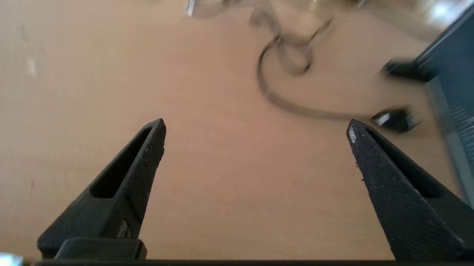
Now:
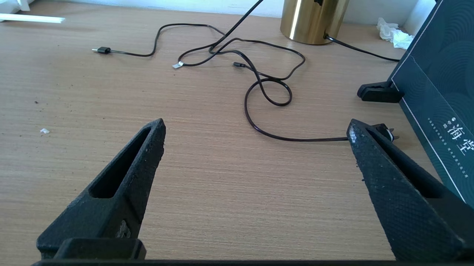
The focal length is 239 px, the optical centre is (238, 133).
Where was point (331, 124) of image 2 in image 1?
[351, 100]
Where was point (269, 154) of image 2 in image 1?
[280, 128]
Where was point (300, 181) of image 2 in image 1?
[311, 160]
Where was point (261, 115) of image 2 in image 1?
[275, 83]
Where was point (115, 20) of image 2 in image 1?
out of view
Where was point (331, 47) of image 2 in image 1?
[361, 9]
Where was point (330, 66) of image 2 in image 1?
[357, 33]
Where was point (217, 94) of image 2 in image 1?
[228, 53]
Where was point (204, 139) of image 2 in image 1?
[210, 104]
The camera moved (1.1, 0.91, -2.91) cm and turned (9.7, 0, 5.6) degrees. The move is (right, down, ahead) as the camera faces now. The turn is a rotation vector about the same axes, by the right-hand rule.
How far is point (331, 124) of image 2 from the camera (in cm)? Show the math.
Same point in image 1: (351, 100)
Lens distortion: small
Corrected for the turn = (351, 100) rotated by (-9.7, 0, -5.6) degrees = (348, 130)
Disparity in x = 348 - 331 = 17 px
Pixels from centre = 348 - 238 = 110 px
Depth = (focal length * move right - pixels from centre * move ahead) / disparity = (239 * 1.1 - 110 * (-2.91)) / 17 = (262.9 - (-320.1)) / 17 = 583 / 17 = 34.3 cm
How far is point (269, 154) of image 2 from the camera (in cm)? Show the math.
Same point in image 1: (280, 128)
Lens distortion: small
Corrected for the turn = (280, 128) rotated by (-9.7, 0, -5.6) degrees = (282, 165)
Disparity in x = 282 - 269 = 13 px
Pixels from centre = 282 - 238 = 44 px
Depth = (focal length * move right - pixels from centre * move ahead) / disparity = (239 * 1.1 - 44 * (-2.91)) / 13 = (262.9 - (-128.04)) / 13 = 390.94 / 13 = 30.1 cm
